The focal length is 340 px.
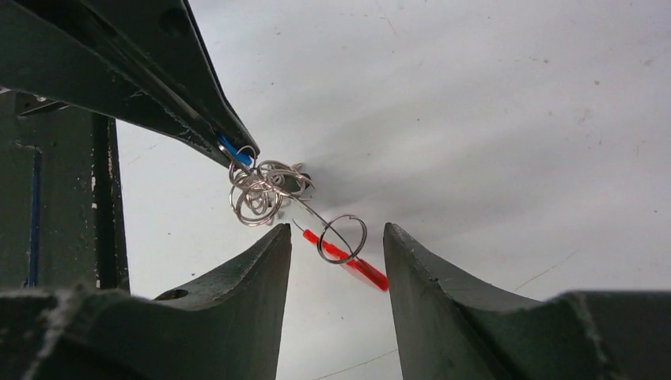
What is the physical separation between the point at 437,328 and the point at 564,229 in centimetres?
25.3

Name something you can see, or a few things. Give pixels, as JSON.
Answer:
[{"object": "keyring", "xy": [322, 243]}]

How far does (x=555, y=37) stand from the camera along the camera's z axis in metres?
0.331

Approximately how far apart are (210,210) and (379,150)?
16.3 centimetres

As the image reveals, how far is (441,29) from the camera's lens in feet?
1.152

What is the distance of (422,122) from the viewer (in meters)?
0.315

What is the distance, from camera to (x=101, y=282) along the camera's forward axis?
0.298m

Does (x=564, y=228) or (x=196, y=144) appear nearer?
(x=196, y=144)

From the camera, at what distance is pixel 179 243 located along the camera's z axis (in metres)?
0.302

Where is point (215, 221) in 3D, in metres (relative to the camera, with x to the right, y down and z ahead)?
(-0.110, 0.027, 0.305)

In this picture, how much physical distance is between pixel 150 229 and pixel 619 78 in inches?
17.73

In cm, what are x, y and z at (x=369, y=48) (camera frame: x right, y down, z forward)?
(3.2, -14.8, 35.3)

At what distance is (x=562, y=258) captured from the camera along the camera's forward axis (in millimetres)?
260

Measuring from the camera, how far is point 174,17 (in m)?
0.088

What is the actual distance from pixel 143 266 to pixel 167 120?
0.236 m

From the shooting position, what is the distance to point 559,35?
1.088ft

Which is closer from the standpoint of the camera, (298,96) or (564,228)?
(564,228)

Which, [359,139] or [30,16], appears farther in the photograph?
[359,139]
